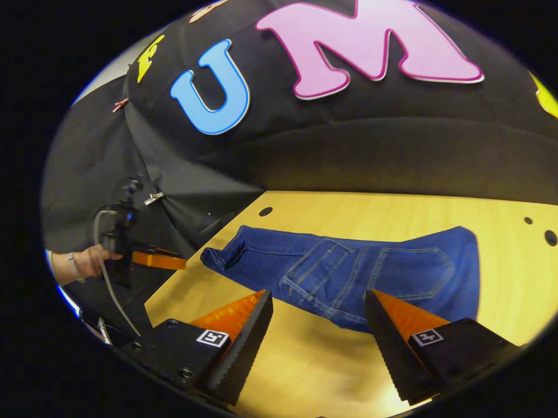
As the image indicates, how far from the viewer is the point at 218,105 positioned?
1.489ft

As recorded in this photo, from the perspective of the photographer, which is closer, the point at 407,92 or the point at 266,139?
the point at 407,92

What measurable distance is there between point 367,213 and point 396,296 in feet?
0.84

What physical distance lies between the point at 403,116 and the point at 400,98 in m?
0.04

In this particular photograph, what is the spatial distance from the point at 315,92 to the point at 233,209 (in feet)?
2.43

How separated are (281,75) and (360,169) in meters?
0.32

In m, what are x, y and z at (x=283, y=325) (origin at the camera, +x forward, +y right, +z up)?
(0.250, -0.003, -0.217)

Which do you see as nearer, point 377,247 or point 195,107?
point 377,247

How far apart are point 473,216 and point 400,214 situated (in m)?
0.18

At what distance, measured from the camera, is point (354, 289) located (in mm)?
232

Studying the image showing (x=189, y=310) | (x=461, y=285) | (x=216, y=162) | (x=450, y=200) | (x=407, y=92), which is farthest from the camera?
(x=216, y=162)

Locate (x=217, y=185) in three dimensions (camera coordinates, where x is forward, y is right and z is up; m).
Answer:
(0.849, -0.296, 0.126)

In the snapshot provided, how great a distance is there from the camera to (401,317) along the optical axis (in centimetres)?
7.6

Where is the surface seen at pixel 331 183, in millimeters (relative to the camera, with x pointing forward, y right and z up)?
(511, 149, 83)

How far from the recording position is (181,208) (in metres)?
1.03

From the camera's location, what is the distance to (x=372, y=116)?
279 millimetres

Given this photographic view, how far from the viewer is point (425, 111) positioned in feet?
0.67

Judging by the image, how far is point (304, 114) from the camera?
35.8cm

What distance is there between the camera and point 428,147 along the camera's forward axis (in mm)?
253

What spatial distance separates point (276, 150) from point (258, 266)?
13.75 inches

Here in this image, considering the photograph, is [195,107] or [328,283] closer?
[328,283]

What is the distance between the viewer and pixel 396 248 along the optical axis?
0.26 m

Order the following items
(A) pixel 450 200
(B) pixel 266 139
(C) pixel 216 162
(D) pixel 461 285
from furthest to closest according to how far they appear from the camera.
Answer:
1. (C) pixel 216 162
2. (B) pixel 266 139
3. (A) pixel 450 200
4. (D) pixel 461 285
